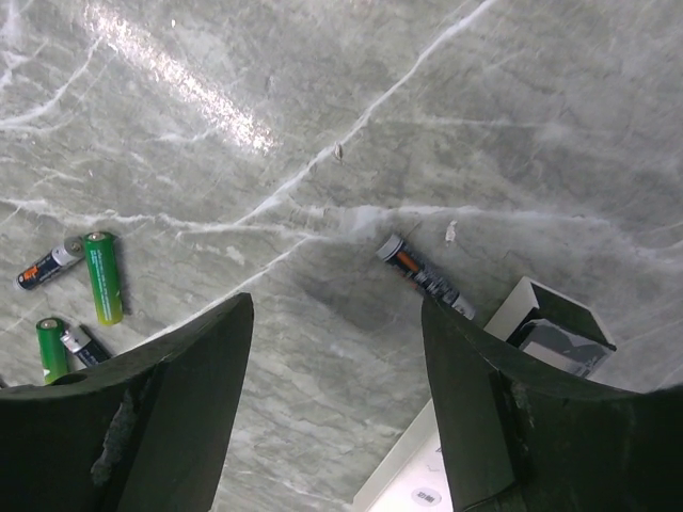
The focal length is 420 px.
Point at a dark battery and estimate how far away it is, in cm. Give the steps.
Pixel: (397, 253)
Edge pixels: (385, 243), (472, 317)
Size in pixels = sqrt((472 - 385)**2 + (317 - 243)**2) = 114 px
True size ~ 4.4 cm
Depth = focal length * true size / size in pixels = 420 * 4.4 / 114 = 16.2 cm
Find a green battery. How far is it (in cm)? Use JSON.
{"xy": [98, 242], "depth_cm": 17.0}
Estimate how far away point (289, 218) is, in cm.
15.6
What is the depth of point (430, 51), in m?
0.12
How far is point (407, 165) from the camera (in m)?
0.14
